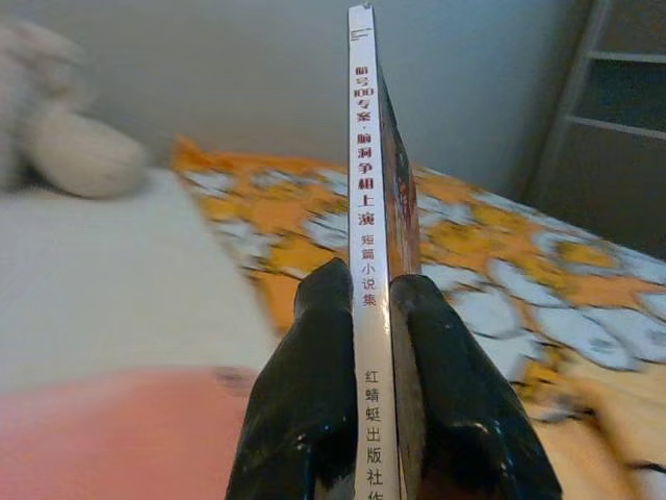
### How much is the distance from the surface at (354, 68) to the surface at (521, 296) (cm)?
61.0 centimetres.

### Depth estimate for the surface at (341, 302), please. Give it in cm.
8.2 centimetres.

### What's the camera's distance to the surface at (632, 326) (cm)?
60.7 centimetres.

